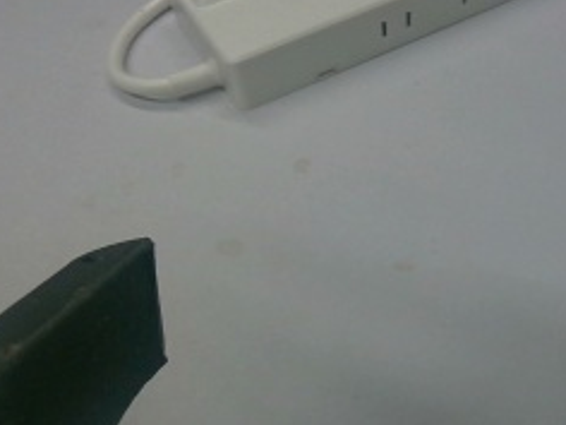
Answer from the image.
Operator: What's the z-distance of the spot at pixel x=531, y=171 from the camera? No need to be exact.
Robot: About 18 cm
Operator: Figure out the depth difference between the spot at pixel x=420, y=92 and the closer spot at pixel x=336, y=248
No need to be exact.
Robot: About 4 cm
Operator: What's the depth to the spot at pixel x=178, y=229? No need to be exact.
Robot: About 19 cm
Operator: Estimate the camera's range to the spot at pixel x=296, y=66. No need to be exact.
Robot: About 22 cm
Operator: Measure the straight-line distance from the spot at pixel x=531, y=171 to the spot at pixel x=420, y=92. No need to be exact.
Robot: About 6 cm
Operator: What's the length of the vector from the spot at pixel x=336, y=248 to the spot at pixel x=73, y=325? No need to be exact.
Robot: About 11 cm
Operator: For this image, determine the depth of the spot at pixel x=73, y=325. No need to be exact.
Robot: About 7 cm
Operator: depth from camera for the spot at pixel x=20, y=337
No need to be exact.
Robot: About 7 cm
